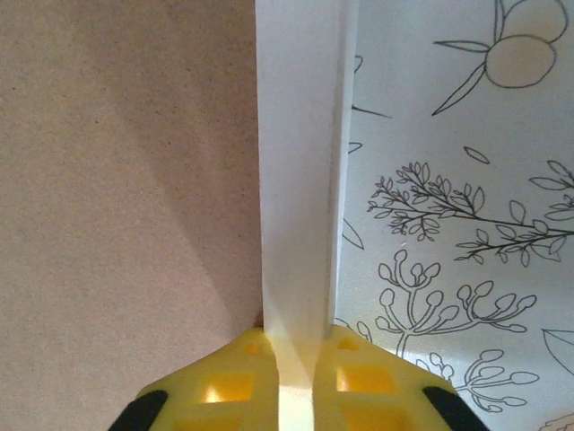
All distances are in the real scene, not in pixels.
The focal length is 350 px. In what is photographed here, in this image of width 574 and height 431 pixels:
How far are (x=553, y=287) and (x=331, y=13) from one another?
0.244ft

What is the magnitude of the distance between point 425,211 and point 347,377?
0.129 ft

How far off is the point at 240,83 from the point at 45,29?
55 millimetres

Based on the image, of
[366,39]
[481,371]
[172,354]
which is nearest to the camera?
[366,39]

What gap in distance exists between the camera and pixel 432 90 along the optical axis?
0.225 ft

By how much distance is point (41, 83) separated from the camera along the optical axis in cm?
9.4

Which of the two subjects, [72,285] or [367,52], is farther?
[72,285]

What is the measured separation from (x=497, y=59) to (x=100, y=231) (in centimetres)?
11.0

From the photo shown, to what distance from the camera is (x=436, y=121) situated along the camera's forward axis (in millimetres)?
71

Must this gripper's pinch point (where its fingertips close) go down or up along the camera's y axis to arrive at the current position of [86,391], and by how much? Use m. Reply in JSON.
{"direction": "down", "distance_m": 0.036}

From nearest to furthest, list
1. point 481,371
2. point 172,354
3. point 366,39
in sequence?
point 366,39
point 481,371
point 172,354

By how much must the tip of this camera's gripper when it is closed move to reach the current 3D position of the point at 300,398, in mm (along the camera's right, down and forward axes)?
(2, 15, 3)

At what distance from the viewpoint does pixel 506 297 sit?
8.0cm

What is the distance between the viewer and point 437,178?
0.075m

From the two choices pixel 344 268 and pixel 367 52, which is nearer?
pixel 367 52

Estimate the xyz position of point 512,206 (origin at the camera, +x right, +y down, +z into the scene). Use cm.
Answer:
(4.7, -0.2, 7.2)

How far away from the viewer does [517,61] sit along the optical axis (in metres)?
0.063

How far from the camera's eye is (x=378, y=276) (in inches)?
3.47

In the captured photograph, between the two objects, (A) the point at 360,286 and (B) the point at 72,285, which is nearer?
(A) the point at 360,286

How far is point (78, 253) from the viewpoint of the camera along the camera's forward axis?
4.43 inches

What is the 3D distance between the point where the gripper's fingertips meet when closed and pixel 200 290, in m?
0.032

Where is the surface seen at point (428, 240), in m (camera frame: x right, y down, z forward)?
(0.032, 0.006, 0.081)

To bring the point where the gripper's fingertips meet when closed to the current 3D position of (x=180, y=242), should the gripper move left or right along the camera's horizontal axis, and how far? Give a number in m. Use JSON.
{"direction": "left", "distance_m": 0.032}

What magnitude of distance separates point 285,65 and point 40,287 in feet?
0.392

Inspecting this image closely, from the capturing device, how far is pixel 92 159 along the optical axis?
0.097m

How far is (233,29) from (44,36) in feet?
0.174

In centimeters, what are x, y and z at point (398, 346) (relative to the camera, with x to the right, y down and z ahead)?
(3.0, 3.5, 9.4)
